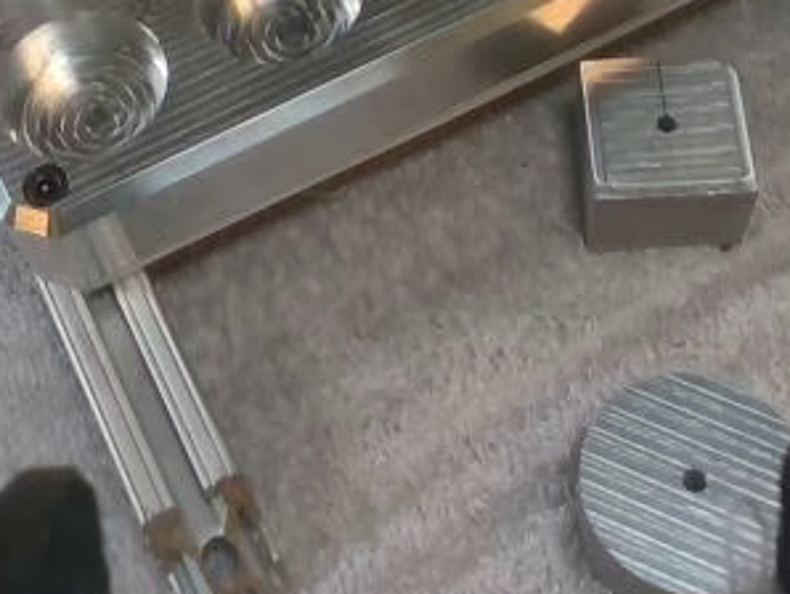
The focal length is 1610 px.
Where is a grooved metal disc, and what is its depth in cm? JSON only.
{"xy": [679, 462], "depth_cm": 35.4}
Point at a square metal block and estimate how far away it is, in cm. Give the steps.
Location: (669, 157)
Edges: (665, 68), (672, 245)
Size in pixels = √((672 - 665)² + (245 - 68)²) = 177 px
True size ≈ 4.4 cm
Distance = focal length × true size / size in pixels = 1610 × 4.4 / 177 = 40.0 cm
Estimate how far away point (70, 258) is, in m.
0.379
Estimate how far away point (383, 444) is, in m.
0.390
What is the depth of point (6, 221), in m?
0.372
